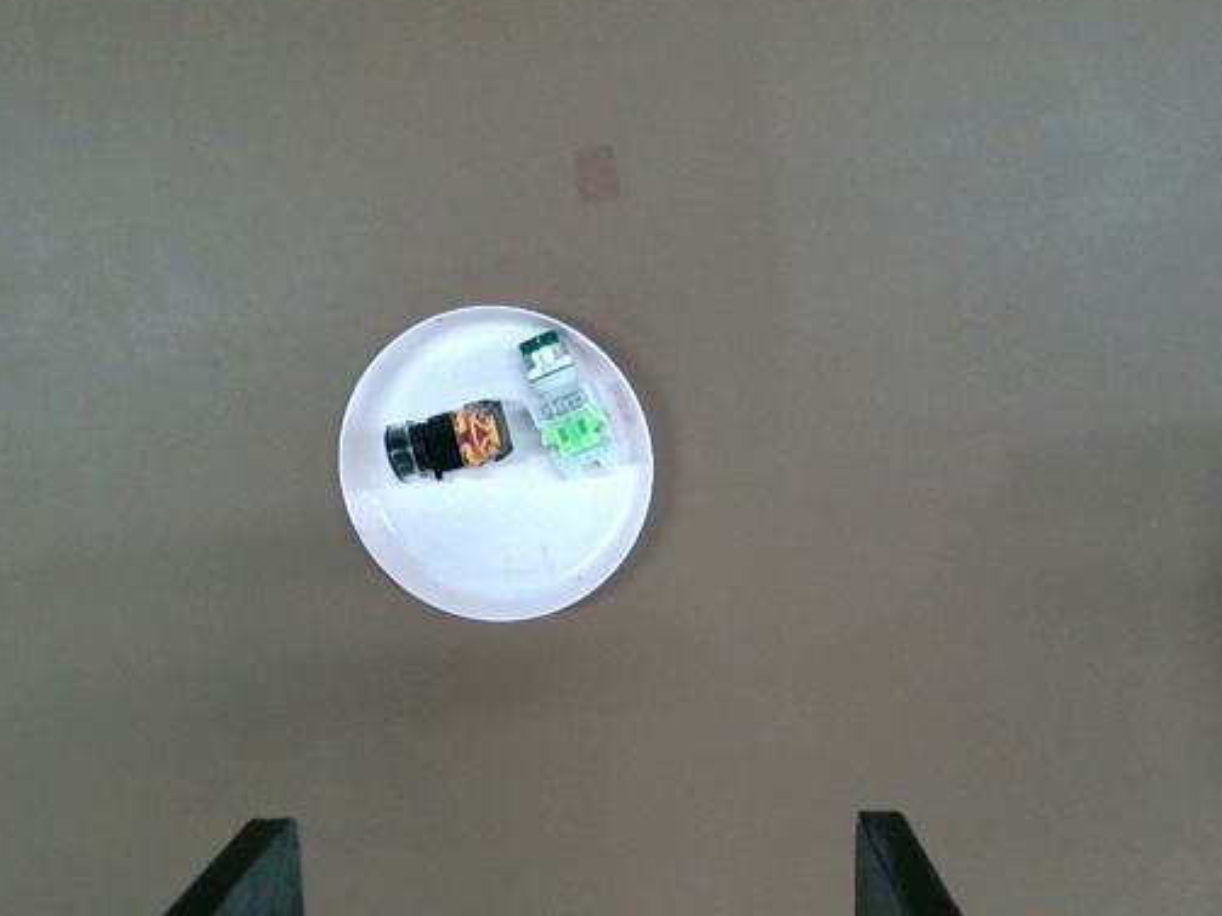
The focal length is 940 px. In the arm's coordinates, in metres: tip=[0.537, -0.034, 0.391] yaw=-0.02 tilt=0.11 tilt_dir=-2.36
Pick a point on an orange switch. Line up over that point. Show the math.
Orange switch: at (455, 443)
Spot straight below the gripper: (677, 473)
Offset right in the image: about -0.124 m
Offset up in the image: about 0.024 m
Image right, in the arm's axes = (cos(yaw), sin(yaw)) = (cos(-0.02), sin(-0.02)) = (1.000, -0.020)
Image up, in the arm's axes = (-sin(yaw), cos(yaw)) = (0.020, 1.000)
Move = offset right * image right + offset up * image up = -0.124 * (1.000, -0.020) + 0.024 * (0.020, 1.000) = (-0.124, 0.026) m
New position = tip + move = (0.537, -0.034) + (-0.124, 0.026) = (0.413, -0.008) m
Length of the move = sqrt((-0.124)^2 + 0.026^2) = 0.127 m
Already lined up (within 0.02 m)? 0.127 >= 0.02, so no
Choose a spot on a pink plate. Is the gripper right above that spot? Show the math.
Pink plate: at (496, 572)
Spot straight below the gripper: (677, 473)
Offset right in the image: about -0.111 m
Offset up in the image: about -0.059 m
Image right, in the arm's axes = (cos(yaw), sin(yaw)) = (cos(-0.02), sin(-0.02)) = (1.000, -0.020)
Image up, in the arm's axes = (-sin(yaw), cos(yaw)) = (0.020, 1.000)
Move = offset right * image right + offset up * image up = -0.111 * (1.000, -0.020) + (-0.059) * (0.020, 1.000) = (-0.112, -0.057) m
New position = tip + move = (0.537, -0.034) + (-0.112, -0.057) = (0.425, -0.091) m
Length of the move = sqrt((-0.112)^2 + (-0.057)^2) = 0.126 m
Lined up (within 0.02 m)? 0.126 >= 0.02, so no
